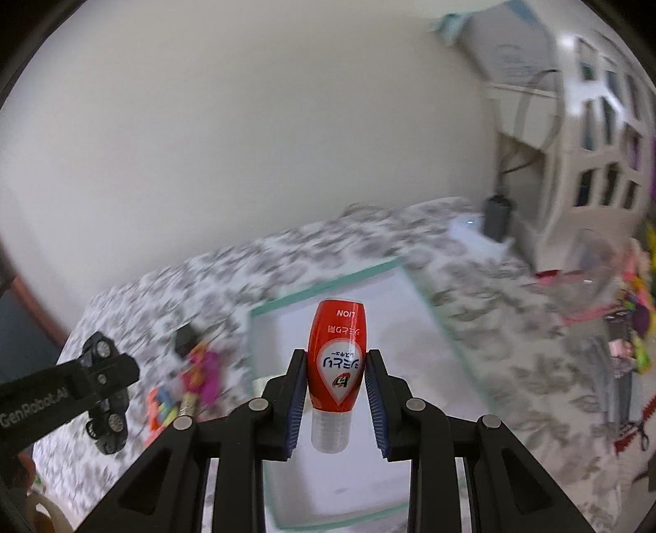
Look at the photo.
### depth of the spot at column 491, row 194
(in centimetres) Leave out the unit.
54

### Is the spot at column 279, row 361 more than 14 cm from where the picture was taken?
yes

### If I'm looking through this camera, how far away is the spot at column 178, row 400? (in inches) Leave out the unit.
11

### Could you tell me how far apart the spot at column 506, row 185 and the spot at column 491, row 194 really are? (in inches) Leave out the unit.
2

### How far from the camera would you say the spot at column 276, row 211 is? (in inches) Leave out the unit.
22

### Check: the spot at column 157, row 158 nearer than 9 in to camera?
no

